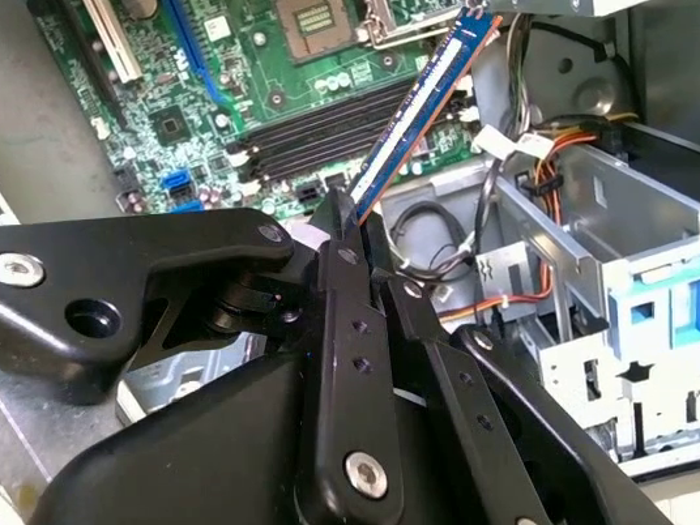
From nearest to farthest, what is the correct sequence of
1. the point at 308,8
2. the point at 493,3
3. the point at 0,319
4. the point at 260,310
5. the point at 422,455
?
the point at 0,319
the point at 422,455
the point at 260,310
the point at 493,3
the point at 308,8

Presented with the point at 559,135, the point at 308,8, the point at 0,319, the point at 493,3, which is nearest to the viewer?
the point at 0,319

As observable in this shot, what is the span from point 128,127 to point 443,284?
250 millimetres

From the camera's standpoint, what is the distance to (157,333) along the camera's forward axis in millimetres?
95

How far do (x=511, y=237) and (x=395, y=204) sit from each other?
0.278 ft

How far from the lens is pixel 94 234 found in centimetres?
8.1

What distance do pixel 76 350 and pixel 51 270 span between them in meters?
0.015

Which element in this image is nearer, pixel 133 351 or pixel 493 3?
pixel 133 351

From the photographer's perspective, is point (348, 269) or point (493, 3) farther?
point (493, 3)

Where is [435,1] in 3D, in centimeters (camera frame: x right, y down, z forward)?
(5.2, -15.8, 31.0)

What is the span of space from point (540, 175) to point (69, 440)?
344 mm

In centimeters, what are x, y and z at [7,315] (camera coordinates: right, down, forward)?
(-4.2, 0.7, 6.1)

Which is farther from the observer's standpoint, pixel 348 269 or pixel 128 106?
pixel 128 106

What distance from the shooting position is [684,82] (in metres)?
0.304

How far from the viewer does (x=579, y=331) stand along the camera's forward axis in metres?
0.314

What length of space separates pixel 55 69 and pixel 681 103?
379 millimetres

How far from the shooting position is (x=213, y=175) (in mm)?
347

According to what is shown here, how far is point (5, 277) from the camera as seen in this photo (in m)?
0.065

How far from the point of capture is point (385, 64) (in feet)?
1.065

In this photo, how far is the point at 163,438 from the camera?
62 millimetres

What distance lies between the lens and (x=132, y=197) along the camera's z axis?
1.103 ft

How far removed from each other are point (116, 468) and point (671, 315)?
254mm

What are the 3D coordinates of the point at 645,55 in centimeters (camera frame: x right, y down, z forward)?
(19.1, -13.4, 33.6)
